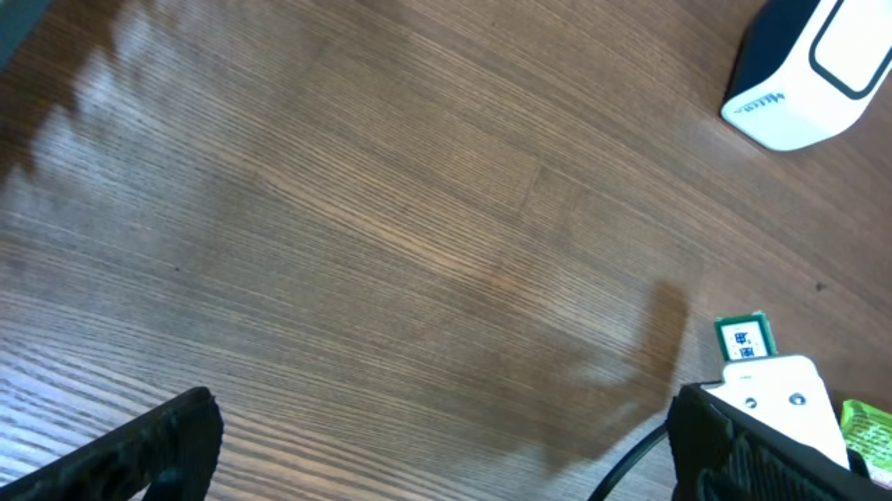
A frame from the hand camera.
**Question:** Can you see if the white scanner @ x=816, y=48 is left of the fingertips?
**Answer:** no

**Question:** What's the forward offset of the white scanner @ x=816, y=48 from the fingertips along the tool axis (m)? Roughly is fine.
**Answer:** Approx. 0.29 m.

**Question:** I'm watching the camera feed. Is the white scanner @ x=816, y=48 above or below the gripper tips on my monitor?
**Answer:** Above.

